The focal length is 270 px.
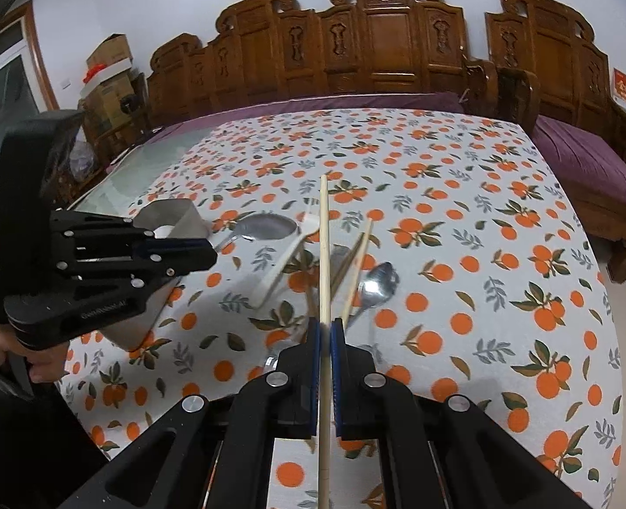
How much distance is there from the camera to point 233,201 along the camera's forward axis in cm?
40.1

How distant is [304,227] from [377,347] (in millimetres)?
166

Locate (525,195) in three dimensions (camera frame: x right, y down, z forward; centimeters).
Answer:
(29.9, -8.6, 28.7)

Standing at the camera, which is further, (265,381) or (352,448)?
(352,448)

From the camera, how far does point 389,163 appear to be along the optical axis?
1.282ft

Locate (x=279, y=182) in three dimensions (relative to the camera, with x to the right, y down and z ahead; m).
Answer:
(-0.052, -0.112, 0.409)

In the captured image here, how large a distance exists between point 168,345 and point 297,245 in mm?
180

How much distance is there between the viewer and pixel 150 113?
1621 mm

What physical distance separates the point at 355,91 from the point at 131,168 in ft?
3.317

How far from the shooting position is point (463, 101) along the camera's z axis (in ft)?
2.676

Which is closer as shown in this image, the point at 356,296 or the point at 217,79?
the point at 356,296

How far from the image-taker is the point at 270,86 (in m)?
1.235

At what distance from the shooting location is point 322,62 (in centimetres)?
107.1

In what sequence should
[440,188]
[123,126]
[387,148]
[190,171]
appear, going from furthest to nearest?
[123,126], [190,171], [387,148], [440,188]

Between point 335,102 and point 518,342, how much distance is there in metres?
1.134

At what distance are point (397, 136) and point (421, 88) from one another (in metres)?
0.801

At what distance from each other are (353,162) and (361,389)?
1.268ft

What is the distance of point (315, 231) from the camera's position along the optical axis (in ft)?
1.020

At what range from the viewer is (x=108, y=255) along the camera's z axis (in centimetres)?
15.0

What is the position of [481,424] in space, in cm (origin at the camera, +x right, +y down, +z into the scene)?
(4.5, 4.6, 5.1)

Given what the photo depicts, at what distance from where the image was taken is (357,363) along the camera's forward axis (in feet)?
0.296

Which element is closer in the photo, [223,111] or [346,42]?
[346,42]

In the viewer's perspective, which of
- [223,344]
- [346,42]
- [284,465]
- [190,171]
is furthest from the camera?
[346,42]
